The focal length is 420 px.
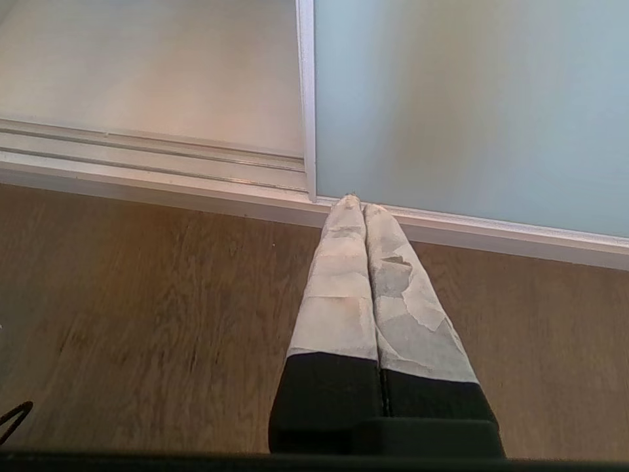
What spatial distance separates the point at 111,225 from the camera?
79.8 centimetres

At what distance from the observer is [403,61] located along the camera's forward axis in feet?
1.49

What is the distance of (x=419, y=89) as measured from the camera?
483mm

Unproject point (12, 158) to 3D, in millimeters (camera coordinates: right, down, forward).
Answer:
(-558, -143, 783)

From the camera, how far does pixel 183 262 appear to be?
766 mm

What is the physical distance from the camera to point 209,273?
0.76 metres

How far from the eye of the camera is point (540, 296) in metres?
0.74

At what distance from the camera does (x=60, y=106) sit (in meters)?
0.83

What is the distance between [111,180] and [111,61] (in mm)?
284

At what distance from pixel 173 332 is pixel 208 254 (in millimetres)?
148

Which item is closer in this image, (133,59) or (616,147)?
(616,147)

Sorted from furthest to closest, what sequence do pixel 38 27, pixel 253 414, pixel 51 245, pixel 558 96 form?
pixel 38 27, pixel 51 245, pixel 253 414, pixel 558 96

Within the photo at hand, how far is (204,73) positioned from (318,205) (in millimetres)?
383

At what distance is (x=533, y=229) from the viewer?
702mm

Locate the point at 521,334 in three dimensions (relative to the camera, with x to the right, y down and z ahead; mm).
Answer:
(353, 167, 711)

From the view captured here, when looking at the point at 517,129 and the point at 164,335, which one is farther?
the point at 164,335

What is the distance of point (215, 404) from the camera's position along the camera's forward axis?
662mm

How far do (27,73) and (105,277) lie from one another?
0.47m

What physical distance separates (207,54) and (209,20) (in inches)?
4.01

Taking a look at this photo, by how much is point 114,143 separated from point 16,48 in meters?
0.35

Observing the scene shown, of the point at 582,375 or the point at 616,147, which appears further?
the point at 582,375

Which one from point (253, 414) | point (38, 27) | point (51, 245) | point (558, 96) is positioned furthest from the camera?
point (38, 27)

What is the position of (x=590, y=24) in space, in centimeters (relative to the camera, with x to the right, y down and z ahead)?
(25.6, -19.6, 38.4)
